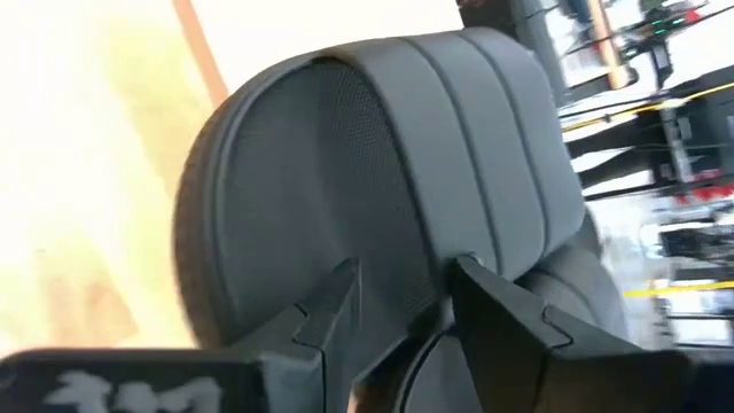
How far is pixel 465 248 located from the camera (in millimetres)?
119

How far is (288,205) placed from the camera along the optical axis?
0.358 feet

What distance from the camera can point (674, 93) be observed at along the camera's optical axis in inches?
76.19

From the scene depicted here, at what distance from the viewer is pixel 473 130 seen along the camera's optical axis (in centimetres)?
12.7

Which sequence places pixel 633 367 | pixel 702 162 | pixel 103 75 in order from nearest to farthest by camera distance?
pixel 633 367 < pixel 103 75 < pixel 702 162

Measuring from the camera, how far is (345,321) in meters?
0.076

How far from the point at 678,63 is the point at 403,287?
2.732 meters

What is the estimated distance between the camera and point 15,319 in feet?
0.575

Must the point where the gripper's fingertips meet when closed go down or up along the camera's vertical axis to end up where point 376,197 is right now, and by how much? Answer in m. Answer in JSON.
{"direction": "up", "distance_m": 0.022}

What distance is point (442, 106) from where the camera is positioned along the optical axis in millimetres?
121

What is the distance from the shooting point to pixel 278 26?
313mm

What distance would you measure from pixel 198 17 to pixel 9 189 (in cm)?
16.3

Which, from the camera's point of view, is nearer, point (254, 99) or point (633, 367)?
point (633, 367)

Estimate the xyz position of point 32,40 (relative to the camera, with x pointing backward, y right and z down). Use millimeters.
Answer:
(-196, -179, -90)

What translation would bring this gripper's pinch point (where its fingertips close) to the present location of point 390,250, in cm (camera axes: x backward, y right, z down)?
(-0.4, -0.3, -0.6)

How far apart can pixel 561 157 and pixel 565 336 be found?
11.1 cm

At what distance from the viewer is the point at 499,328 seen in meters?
0.073

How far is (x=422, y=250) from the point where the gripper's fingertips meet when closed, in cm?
0.9

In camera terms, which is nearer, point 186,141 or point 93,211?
point 93,211

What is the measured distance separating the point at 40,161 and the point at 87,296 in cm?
7.5

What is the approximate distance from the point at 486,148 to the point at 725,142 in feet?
8.188

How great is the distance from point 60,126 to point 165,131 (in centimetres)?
5.4

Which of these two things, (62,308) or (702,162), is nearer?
(62,308)

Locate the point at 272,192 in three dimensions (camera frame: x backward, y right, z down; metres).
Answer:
(-0.108, -0.028, -0.005)

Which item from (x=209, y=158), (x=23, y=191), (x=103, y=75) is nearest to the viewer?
(x=209, y=158)

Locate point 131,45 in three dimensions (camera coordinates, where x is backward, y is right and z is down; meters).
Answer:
(-0.230, -0.148, -0.102)

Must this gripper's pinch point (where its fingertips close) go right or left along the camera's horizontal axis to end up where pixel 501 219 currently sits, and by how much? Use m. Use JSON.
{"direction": "right", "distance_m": 0.037}
